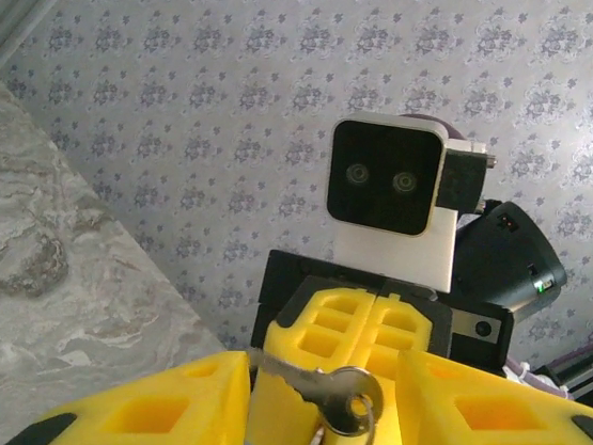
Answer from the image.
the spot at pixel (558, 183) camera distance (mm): 605
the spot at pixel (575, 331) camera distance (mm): 644
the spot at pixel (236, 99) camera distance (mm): 679
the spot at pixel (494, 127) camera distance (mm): 608
